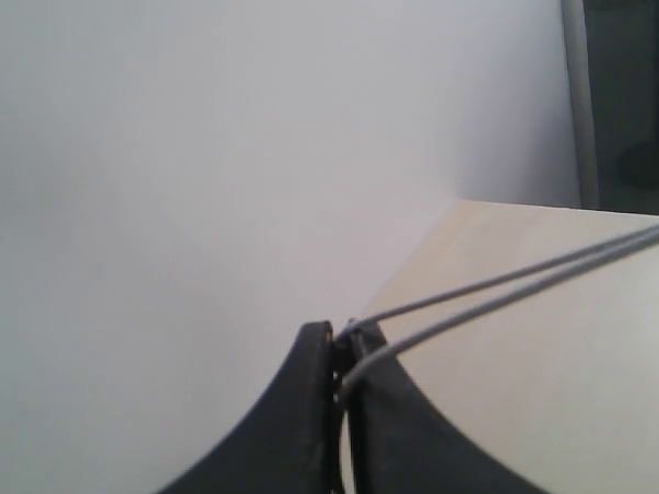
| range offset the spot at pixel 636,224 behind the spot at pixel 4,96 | 36.6 centimetres |
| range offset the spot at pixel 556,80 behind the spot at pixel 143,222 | 58.8 centimetres |
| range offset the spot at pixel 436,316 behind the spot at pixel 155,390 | 19.4 centimetres |
